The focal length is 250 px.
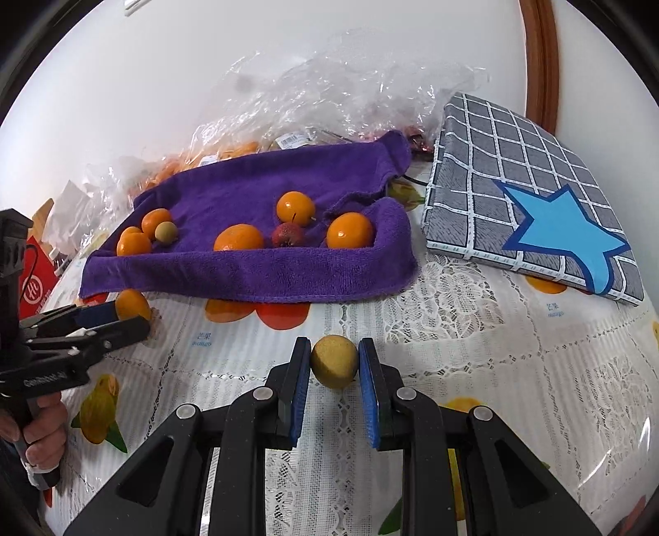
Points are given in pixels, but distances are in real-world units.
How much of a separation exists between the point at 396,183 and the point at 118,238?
14.02 inches

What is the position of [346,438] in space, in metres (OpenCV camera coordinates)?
(0.006, 0.076, 0.105)

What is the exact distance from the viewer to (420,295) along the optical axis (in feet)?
0.521

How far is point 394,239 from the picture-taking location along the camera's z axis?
0.146m

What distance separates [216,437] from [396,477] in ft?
0.266

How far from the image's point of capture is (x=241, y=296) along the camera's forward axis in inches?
6.64

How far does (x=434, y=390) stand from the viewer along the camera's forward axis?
0.378 ft

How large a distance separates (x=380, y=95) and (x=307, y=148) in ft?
0.403

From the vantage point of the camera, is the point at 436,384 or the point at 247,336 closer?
the point at 436,384

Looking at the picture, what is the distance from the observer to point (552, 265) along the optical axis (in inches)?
5.23

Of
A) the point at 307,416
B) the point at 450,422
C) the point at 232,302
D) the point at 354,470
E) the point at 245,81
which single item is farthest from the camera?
the point at 245,81

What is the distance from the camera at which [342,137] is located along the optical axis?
31.4 centimetres

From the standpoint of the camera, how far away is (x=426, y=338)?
0.137 m

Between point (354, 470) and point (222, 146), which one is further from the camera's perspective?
point (222, 146)

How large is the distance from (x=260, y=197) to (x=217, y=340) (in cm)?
18.2

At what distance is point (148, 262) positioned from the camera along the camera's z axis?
171 millimetres

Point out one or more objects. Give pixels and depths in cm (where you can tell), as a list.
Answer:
- plain white wall [165, 83]
- small round yellow-brown fruit [334, 366]: 10.5 cm
- blue star [531, 198]: 18.7 cm

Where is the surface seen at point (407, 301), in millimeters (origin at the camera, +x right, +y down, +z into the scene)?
(47, 13, 156)
